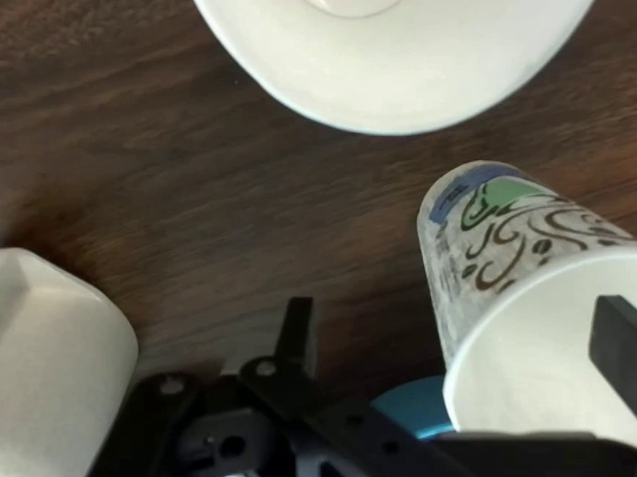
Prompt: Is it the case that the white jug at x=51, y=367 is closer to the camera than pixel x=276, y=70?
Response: no

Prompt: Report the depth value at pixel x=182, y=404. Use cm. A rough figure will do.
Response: 10

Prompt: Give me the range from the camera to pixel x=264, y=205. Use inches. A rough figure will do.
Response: 10

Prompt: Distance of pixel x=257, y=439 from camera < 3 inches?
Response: no

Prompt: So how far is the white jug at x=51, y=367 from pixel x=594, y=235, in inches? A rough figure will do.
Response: 8

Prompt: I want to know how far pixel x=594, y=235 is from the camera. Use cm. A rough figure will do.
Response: 15

